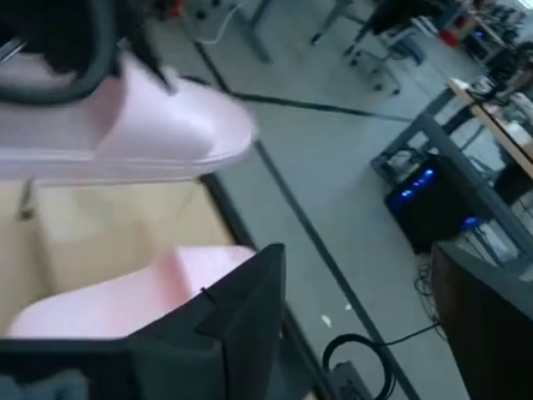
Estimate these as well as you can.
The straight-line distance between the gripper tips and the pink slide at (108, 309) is 31.2 cm.
